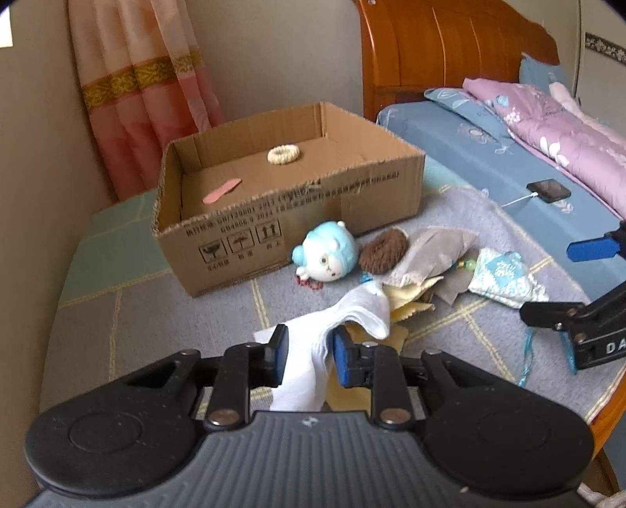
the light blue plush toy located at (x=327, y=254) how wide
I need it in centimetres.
5.1 centimetres
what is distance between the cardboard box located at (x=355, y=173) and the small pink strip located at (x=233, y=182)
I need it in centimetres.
18.5 centimetres
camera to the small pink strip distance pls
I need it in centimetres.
35.5 centimetres
